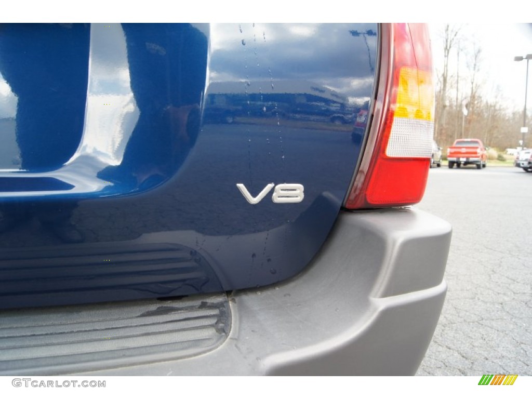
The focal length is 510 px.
Query: Need depth of the gray plastic bumper from the camera. In millimeters, please.
Result: about 868 mm
Query: 1800 mm — is the tail light housing closer than that to the camera? Answer yes or no.
Result: yes
Query: Please tell me the depth of the surface at <220, 213> as seen from the camera. In millimeters, please.
Result: about 871 mm
Query: I want to know how far the surface at <104, 55> is from the camera. In millimeters, please.
Result: about 814 mm
Query: Straight-line distance, the tail light housing seen at <398, 123> to the gray plastic bumper seen at <336, 307>? In millimeters, please.
Result: about 332 mm
Query: Could you check if the surface at <283, 149> is closer to the camera than 700 mm? Answer yes or no.
Result: no
